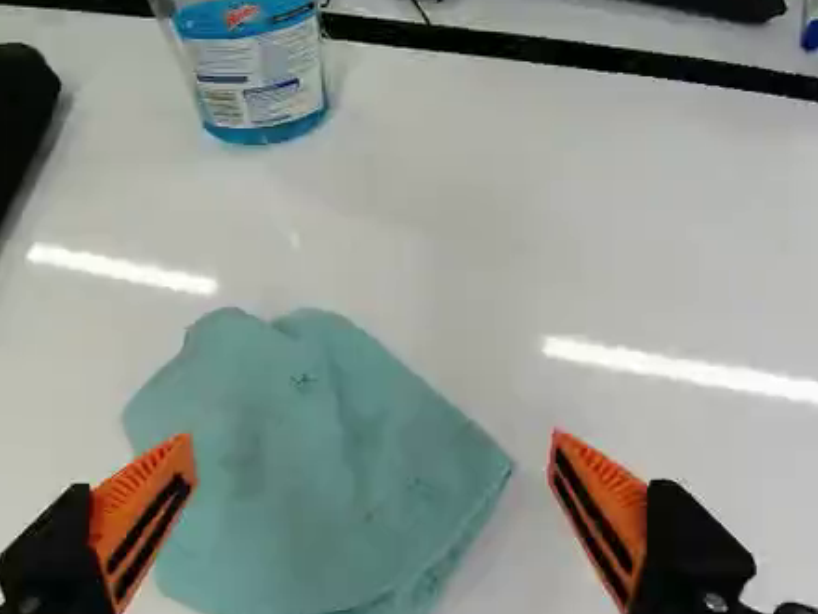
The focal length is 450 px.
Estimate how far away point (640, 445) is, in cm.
29.6
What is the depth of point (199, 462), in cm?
26.5
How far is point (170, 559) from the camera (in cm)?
25.9
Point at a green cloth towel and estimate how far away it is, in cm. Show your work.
Position in the image: (346, 486)
Endpoints: (156, 374), (431, 605)
Apparent size = sqrt((431 - 156)^2 + (605 - 374)^2) = 359 px
Physical size ≈ 22.1 cm
Distance = focal length * physical size / apparent size = 450 * 22.1 / 359 = 27.7 cm
